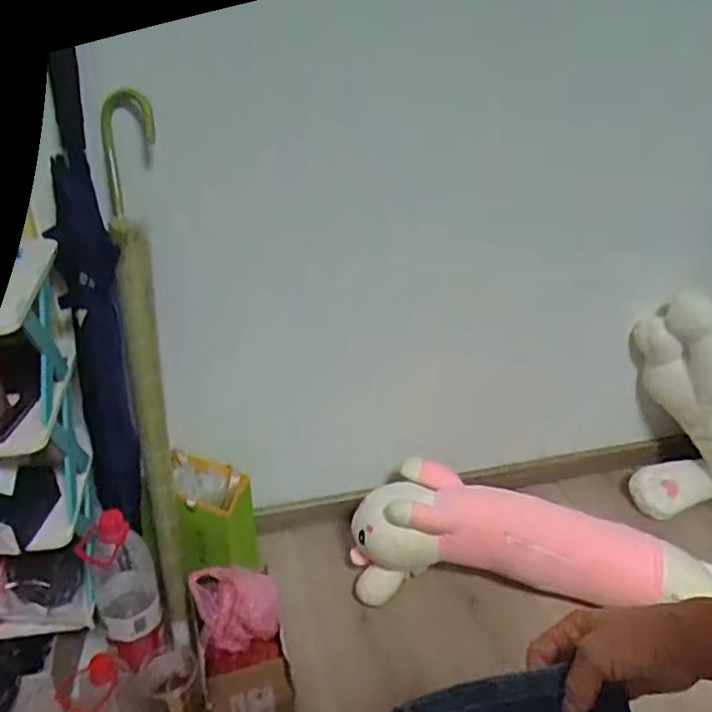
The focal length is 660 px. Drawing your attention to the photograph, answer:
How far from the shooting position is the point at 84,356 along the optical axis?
0.97 meters

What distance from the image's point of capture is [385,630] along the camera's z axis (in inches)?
46.21

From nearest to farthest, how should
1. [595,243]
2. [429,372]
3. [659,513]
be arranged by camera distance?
[595,243], [659,513], [429,372]

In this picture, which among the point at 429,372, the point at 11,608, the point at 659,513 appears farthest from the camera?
the point at 429,372

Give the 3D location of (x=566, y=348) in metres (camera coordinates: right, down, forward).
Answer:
(0.533, -0.018, 1.683)

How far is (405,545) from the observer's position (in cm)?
117.3

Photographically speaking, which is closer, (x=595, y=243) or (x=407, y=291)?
(x=595, y=243)

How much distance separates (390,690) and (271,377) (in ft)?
3.23

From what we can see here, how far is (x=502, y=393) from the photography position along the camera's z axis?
6.053 feet

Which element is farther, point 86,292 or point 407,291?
point 407,291

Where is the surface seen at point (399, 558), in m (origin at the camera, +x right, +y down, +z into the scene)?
(0.078, 0.358, 1.178)

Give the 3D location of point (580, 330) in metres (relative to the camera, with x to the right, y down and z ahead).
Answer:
(0.537, -0.061, 1.590)

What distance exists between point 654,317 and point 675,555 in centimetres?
48.7

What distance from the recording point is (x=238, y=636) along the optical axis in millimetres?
1011

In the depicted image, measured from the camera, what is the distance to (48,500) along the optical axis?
91.5 cm

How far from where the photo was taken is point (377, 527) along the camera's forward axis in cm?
115.6

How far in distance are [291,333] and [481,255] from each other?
682mm

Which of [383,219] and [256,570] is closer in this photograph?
[256,570]

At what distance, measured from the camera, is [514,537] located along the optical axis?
116.0 centimetres

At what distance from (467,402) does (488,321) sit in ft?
1.37

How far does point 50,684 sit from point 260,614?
309 mm

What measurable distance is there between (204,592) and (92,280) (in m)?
0.50

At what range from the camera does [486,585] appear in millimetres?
1267
